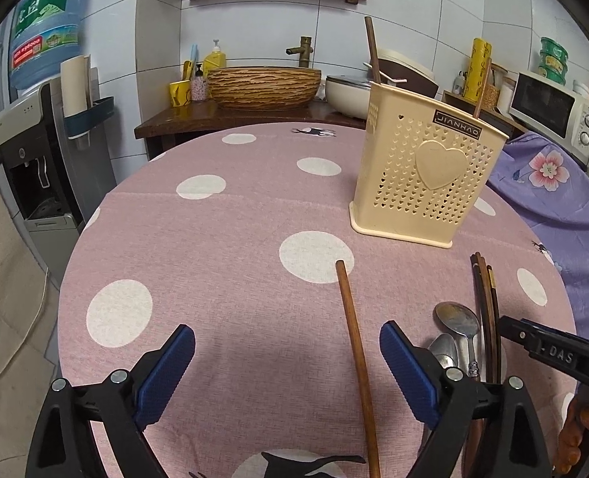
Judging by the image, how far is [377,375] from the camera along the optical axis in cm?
14.8

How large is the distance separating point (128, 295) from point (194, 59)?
107.7 centimetres

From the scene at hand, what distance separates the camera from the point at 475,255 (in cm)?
24.7

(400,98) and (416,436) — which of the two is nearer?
(416,436)

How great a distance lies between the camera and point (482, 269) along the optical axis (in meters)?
0.226

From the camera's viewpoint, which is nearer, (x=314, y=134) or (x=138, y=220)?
(x=138, y=220)

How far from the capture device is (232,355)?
0.152m

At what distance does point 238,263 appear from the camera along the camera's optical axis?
8.54 inches

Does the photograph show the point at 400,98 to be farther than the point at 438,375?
Yes

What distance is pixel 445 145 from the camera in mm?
182

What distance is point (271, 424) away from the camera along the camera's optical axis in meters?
0.119

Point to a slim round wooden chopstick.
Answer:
[355, 354]

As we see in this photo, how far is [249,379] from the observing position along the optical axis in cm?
14.0

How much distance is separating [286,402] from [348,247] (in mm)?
159

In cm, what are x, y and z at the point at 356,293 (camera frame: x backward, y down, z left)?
(-20.2, 4.6, -5.4)

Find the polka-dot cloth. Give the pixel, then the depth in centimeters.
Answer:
(209, 266), 21.2 centimeters

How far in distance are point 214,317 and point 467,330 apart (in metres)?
0.211

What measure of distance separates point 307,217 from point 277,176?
10.6cm

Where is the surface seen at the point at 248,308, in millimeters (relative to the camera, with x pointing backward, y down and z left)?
(-183, 53, 36)
